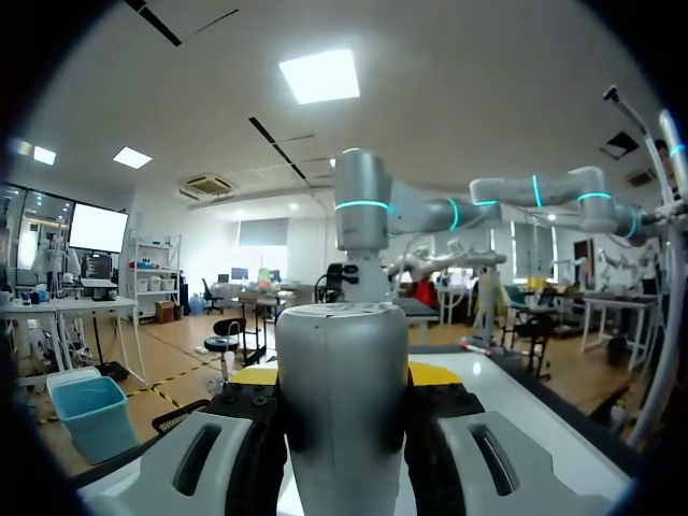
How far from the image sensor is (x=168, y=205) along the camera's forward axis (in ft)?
12.040

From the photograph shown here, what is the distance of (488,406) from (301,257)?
198.83 inches

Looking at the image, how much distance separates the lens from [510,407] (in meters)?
0.276

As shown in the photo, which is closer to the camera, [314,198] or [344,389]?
[344,389]

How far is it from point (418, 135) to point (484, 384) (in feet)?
8.902

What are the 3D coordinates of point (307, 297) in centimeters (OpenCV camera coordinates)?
(-93.2, 70.4, 504.3)

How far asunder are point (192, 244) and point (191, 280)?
83.8 centimetres

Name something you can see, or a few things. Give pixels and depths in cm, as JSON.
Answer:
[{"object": "probe", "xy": [342, 399], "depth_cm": 6.7}]

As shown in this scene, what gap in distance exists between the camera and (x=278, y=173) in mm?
3424

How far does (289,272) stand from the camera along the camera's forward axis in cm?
514.1

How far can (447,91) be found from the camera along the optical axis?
4.894 feet

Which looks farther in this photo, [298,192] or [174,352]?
[298,192]

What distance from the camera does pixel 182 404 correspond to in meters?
1.110

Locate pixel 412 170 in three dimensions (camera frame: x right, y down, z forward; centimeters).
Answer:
(98.8, -150.4, 326.5)

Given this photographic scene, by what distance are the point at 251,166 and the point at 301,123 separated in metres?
1.335

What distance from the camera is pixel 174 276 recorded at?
3832mm

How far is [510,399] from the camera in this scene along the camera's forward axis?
11.97 inches

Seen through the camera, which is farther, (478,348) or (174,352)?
(174,352)
